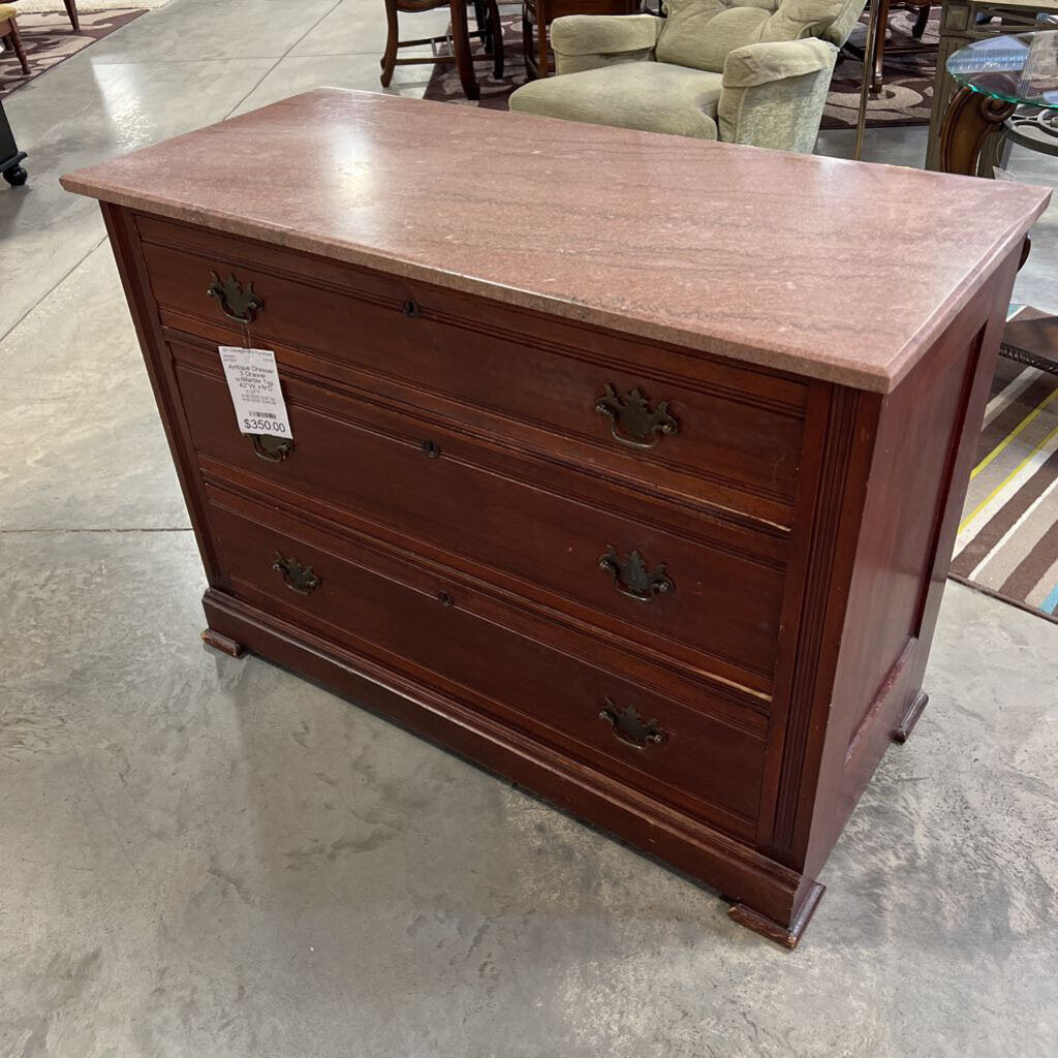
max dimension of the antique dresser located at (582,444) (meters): 1.13
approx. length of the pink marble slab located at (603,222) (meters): 1.06
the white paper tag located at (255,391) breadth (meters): 0.07
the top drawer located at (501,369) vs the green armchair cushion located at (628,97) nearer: top drawer
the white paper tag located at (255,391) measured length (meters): 0.13
